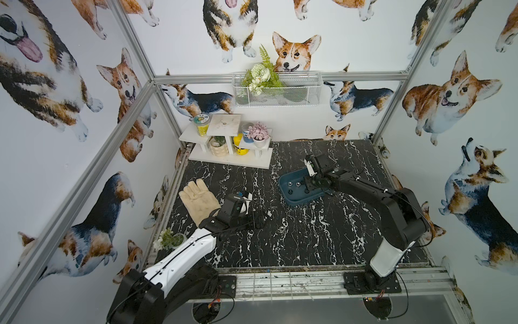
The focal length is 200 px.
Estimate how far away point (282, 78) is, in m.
0.931
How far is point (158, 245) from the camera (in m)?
0.731
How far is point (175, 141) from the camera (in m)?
1.201
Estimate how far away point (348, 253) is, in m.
0.831
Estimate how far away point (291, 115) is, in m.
1.127
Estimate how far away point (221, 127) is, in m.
0.993
